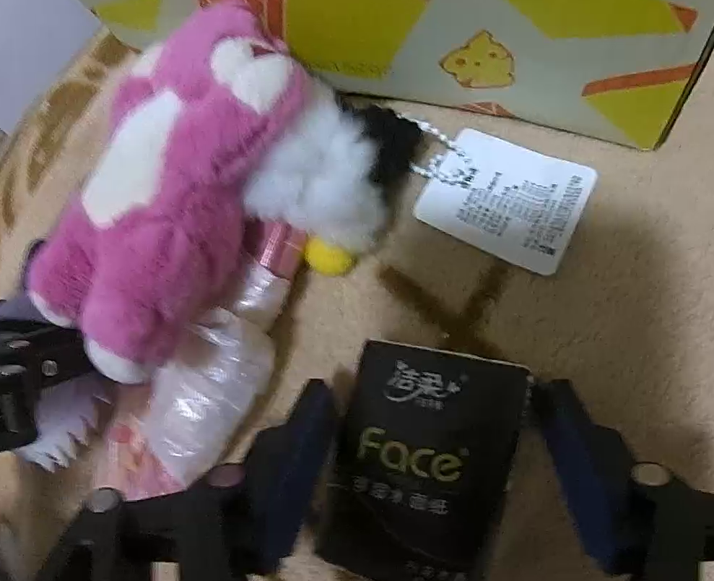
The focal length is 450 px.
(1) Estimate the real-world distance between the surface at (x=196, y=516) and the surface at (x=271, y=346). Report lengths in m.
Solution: 0.069 m
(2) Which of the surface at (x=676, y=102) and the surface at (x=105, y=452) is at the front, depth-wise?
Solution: the surface at (x=676, y=102)
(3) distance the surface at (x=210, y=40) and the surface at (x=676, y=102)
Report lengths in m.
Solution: 0.139 m
